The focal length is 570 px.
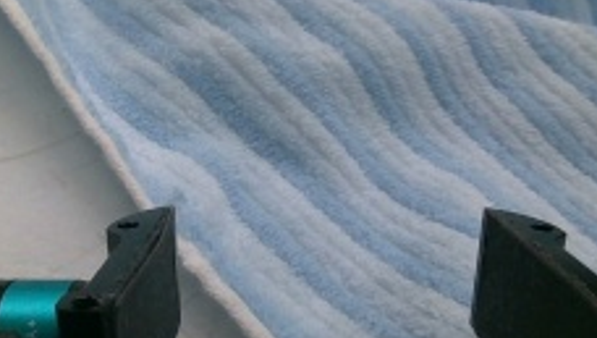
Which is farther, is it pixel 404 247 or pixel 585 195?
pixel 585 195

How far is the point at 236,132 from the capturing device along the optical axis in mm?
156

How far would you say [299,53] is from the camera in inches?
6.61

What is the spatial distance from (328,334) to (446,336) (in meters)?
0.024

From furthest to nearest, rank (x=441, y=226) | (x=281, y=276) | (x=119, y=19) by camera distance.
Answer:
(x=119, y=19) → (x=441, y=226) → (x=281, y=276)

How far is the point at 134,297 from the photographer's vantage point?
73 millimetres

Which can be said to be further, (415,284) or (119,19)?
(119,19)

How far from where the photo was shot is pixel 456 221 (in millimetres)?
148

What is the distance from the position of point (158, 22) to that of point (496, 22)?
109 mm

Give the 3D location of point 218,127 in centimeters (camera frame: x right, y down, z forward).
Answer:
(-2.2, -1.1, 15.6)

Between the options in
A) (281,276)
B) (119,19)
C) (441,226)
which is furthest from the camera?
(119,19)

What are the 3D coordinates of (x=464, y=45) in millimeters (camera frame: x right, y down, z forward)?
(53, -39, 188)

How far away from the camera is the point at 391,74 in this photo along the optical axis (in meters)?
0.176

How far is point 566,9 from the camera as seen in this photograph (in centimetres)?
21.7

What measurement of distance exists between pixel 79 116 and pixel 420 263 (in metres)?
0.090

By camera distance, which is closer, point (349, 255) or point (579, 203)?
point (349, 255)

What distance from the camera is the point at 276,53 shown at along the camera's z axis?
0.166 m

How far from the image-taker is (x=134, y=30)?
16.7 cm

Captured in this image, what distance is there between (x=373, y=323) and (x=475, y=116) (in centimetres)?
8.9

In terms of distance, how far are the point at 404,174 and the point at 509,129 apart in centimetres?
4.2

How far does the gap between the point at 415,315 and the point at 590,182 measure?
89mm

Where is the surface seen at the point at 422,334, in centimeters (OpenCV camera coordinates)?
(2.5, 3.4, 11.5)

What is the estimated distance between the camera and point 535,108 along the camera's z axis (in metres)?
0.184
